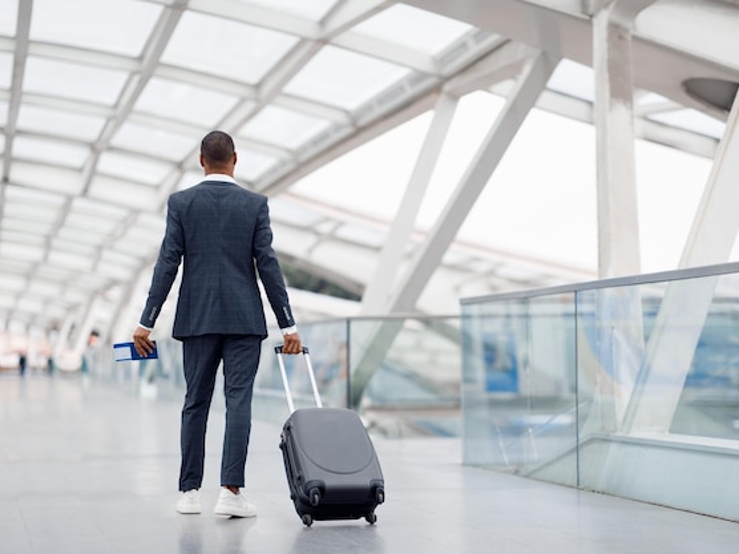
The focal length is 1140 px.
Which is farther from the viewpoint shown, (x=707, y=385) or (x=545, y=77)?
(x=545, y=77)

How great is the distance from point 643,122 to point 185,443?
12937 millimetres

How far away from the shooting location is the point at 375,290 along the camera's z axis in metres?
17.7

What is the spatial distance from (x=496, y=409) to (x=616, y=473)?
5.75 feet

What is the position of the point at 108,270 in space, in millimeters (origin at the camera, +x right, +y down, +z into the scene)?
(-10293, -262, 44641)

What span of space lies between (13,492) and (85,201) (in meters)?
23.2

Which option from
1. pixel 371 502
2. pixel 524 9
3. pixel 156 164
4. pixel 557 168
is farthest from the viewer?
pixel 557 168

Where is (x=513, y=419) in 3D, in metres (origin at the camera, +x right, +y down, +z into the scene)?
(1.05, 1.04, 8.32)

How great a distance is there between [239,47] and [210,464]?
28.0ft

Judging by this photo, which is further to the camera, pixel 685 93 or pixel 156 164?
pixel 156 164

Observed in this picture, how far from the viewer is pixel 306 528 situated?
536 centimetres

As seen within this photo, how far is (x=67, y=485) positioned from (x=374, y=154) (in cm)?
1852

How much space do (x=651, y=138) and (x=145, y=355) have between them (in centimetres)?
1322

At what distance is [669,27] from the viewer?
11.1 meters

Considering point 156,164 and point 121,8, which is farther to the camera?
point 156,164

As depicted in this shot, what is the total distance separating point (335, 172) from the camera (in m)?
25.8

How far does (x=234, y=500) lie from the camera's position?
18.4 ft

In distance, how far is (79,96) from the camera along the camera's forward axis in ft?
62.6

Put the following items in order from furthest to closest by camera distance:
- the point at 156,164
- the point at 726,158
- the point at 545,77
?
the point at 156,164
the point at 545,77
the point at 726,158

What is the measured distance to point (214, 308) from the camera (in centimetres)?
556

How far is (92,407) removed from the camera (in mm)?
19887

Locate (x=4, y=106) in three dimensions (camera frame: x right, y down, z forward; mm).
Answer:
(-6627, -3091, 20550)

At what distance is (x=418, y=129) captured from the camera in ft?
80.2
